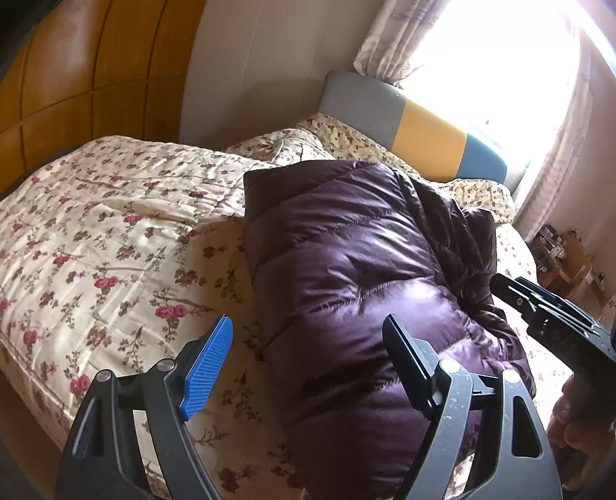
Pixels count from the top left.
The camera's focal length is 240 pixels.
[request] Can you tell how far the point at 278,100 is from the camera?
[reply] The camera is 1156 millimetres from the point at 278,100.
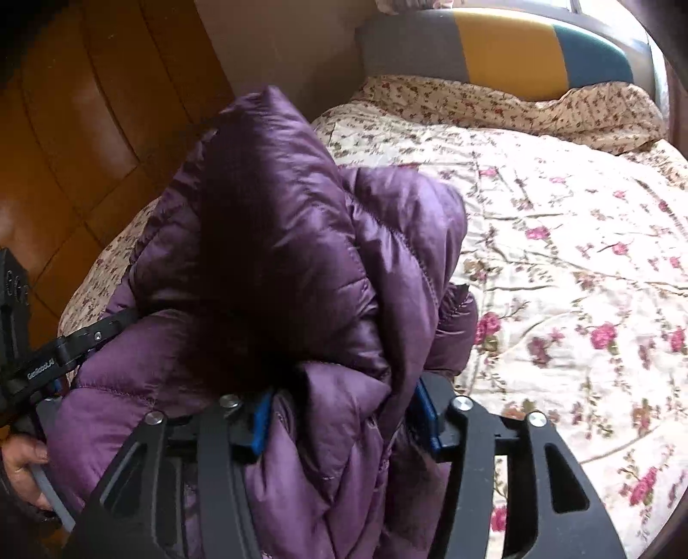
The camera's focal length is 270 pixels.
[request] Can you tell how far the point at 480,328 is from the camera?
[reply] The camera is 147 millimetres from the point at 480,328.
